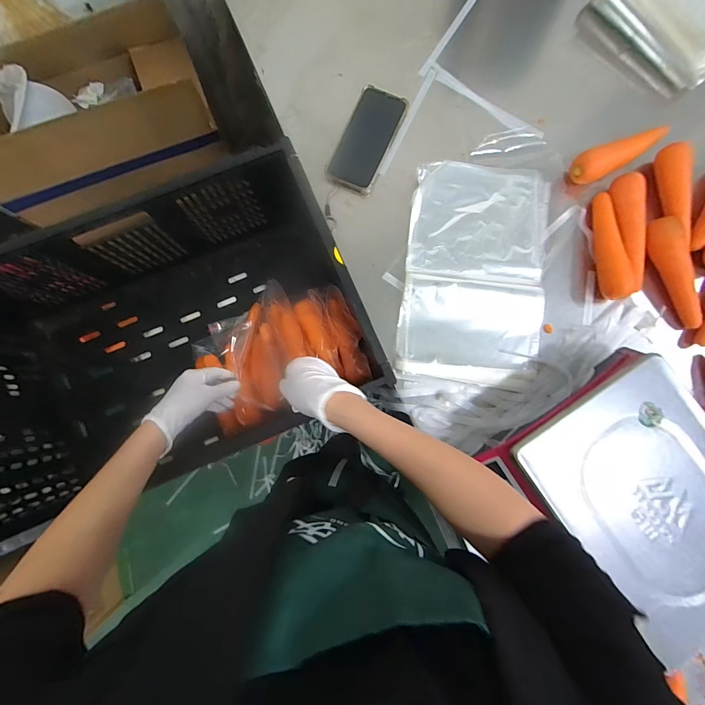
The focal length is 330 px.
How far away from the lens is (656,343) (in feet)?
1.698

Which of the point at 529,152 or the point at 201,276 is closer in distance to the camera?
the point at 529,152

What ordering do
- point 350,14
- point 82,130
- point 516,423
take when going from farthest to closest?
point 82,130 > point 350,14 > point 516,423

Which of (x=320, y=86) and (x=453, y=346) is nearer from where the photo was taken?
(x=453, y=346)

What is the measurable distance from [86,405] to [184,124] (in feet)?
2.210

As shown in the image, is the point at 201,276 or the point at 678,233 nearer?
the point at 678,233

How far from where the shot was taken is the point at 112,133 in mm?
810

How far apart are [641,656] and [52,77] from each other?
1.397 metres

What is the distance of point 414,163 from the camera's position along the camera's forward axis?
0.536m

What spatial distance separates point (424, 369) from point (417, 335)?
0.172ft

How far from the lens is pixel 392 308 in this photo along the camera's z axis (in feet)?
1.681

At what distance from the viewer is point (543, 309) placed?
1.635 feet

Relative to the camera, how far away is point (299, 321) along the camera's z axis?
0.592 m

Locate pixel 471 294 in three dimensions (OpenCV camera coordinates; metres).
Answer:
(0.177, -0.086, 0.497)

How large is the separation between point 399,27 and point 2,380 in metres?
0.862

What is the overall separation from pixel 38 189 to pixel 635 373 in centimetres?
128.8

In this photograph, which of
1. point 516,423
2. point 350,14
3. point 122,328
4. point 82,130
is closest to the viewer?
point 516,423

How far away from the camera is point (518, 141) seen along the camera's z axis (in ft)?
1.754

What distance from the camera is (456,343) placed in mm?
499

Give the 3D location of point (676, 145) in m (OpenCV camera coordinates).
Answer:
(0.491, -0.313, 0.507)

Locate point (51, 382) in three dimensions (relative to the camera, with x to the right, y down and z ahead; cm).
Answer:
(-56.4, 5.6, 62.7)

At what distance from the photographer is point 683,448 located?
38.3cm

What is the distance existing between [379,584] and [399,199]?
50.4 cm
